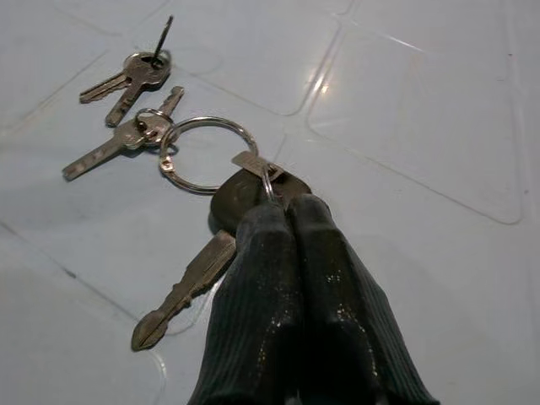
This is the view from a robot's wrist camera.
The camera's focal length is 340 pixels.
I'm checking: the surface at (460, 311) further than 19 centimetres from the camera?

no

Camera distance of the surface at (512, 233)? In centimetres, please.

approx. 14.1 centimetres

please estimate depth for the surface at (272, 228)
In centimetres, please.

approx. 7.4 centimetres

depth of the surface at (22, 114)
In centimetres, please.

approx. 15.1 centimetres

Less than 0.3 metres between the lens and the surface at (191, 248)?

yes

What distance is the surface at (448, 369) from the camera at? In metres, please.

approx. 0.105 metres

